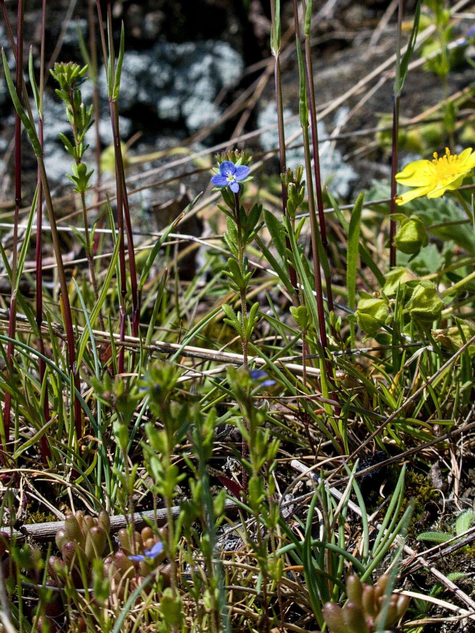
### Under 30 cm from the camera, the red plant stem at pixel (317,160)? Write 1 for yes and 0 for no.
1

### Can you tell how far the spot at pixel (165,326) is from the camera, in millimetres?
About 173 mm

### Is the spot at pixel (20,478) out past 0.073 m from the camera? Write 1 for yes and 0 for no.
1

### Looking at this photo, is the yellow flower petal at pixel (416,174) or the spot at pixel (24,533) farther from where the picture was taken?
The yellow flower petal at pixel (416,174)

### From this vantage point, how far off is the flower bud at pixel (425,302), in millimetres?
About 140 mm

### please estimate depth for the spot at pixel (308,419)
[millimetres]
About 146 mm

